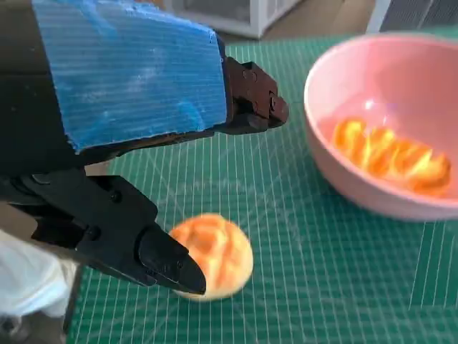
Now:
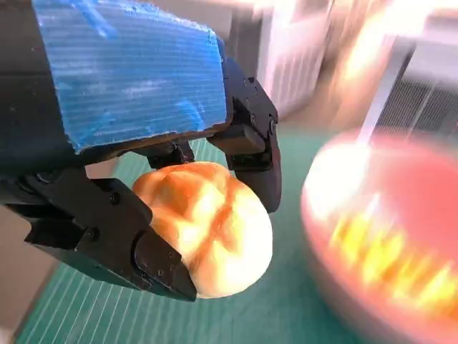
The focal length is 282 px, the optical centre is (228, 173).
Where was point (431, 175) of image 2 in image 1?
[444, 50]
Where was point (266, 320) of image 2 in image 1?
[288, 201]
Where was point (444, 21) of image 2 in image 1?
out of view
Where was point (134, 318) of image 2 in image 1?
[180, 212]
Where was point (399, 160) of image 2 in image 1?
[411, 39]
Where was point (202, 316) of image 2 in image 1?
[235, 204]
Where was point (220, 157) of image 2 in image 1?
hidden
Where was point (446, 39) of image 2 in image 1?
out of view
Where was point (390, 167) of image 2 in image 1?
[401, 48]
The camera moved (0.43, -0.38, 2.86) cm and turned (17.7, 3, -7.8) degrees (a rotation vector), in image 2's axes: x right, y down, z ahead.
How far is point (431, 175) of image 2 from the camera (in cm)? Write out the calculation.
Match in image 1: (444, 50)
Lens distortion: small
Without the rotation = (444, 50) rotated by (-17.7, -3, 7.8) degrees = (416, 172)
Parallax in x = 416 - 431 = -15 px
Pixels from centre = 416 - 228 = 188 px
Depth = (focal length * move right - pixels from centre * move ahead) / parallax = (282 * 0.43 - 188 * 2.86) / (-15) = (121.26 - 537.68) / (-15) = -416.42 / (-15) = 27.8 cm
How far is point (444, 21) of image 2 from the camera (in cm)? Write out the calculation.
Match in image 1: out of view, so can't triangulate
Depth: about 91.6 cm
